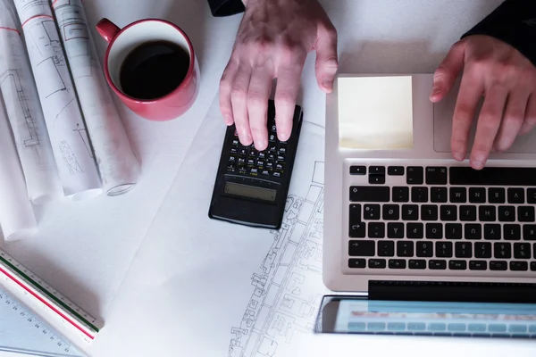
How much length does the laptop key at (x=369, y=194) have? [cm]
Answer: 3.8 centimeters
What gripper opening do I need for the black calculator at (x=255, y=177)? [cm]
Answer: 7.8 centimeters
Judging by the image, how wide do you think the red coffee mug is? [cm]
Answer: 9.1 centimeters
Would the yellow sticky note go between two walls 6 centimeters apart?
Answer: no
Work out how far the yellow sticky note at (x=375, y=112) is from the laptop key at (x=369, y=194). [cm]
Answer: 8.2 centimeters
